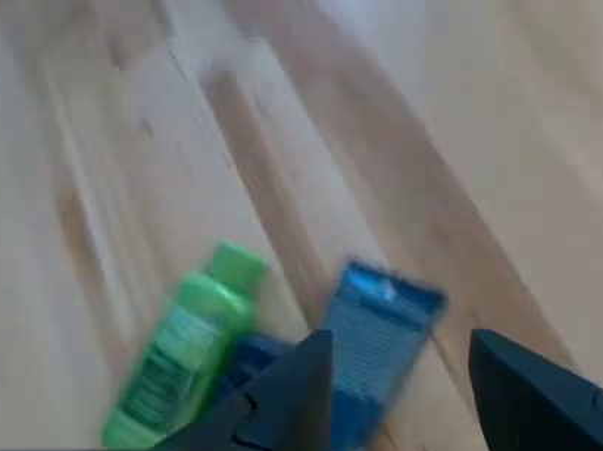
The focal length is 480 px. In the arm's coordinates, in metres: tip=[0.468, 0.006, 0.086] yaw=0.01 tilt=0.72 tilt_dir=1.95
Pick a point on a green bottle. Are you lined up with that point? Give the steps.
Green bottle: pixel (209, 316)
Going straight down, the gripper lands at: (457, 372)
Error right in the picture ≈ -0.095 m
Error up in the picture ≈ 0.023 m
Picture right, in the arm's axes = (cos(yaw), sin(yaw)) = (cos(0.01), sin(0.01)) = (1.000, 0.010)
Picture up, in the arm's axes = (-sin(yaw), cos(yaw)) = (-0.010, 1.000)
Move = error right · picture right + error up · picture up = -0.095 · (1.000, 0.010) + 0.023 · (-0.010, 1.000) = (-0.095, 0.022) m
Target = tip + move = (0.468, 0.006) + (-0.095, 0.022) = (0.373, 0.028) m
Length of the move = √((-0.095)² + 0.022²) = 0.098 m
Lined up (within 0.02 m)? 0.098 ≥ 0.02, so no
